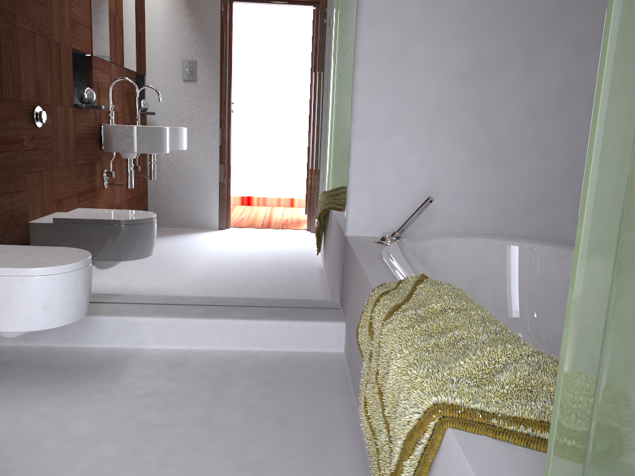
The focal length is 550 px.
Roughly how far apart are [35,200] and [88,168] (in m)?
0.25

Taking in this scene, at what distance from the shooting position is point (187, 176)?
7.36 feet

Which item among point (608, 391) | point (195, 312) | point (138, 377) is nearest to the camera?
point (608, 391)

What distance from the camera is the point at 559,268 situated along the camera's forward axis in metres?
2.10

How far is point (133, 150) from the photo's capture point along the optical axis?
2.21 m

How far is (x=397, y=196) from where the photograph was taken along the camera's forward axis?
232 centimetres

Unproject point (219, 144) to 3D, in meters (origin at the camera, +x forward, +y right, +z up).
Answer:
(2.22, -0.40, 0.38)

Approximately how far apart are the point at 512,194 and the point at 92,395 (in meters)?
1.80

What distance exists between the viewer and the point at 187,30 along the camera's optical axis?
214 cm

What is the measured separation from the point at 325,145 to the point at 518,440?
5.33 feet

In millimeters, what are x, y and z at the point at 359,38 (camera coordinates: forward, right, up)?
(2192, 169, 795)

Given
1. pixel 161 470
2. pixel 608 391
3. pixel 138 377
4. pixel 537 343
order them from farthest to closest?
pixel 537 343
pixel 138 377
pixel 161 470
pixel 608 391

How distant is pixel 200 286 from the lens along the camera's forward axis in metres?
2.33

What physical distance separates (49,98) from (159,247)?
28.4 inches

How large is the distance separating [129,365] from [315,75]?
132 centimetres

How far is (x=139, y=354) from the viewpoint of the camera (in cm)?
214

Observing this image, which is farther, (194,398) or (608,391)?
(194,398)

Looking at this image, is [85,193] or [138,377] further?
[85,193]

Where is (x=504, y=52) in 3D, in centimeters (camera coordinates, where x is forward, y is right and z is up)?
(223, 76, 75)

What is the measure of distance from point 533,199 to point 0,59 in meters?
2.22

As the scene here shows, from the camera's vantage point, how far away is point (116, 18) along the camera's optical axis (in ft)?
6.94

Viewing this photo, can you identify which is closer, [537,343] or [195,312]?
[537,343]

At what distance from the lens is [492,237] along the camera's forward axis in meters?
2.25
